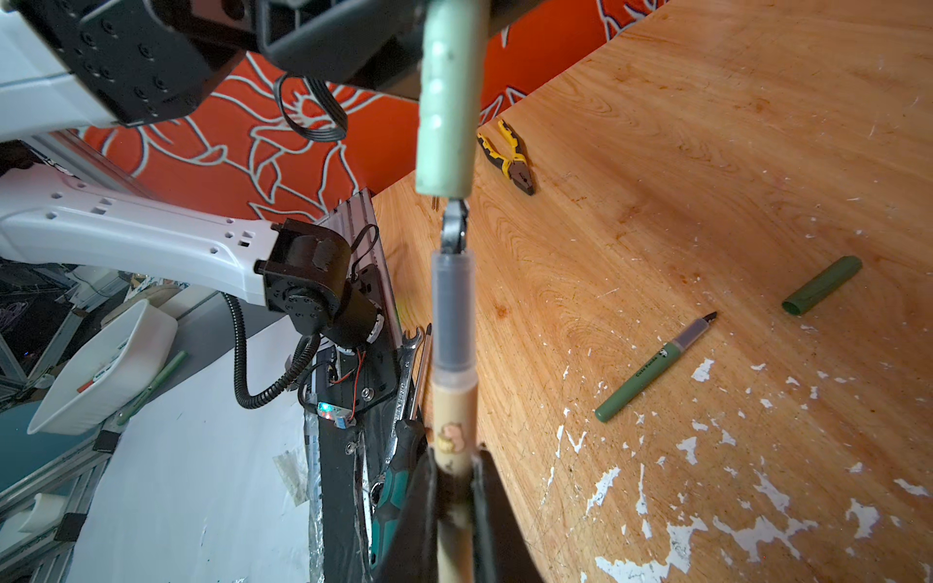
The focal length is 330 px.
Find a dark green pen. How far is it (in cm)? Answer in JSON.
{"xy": [665, 357], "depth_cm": 25.4}
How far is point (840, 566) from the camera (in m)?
0.176
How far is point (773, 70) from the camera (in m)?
0.374
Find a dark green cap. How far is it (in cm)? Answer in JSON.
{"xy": [837, 274], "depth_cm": 24.0}
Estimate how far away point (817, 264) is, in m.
0.255
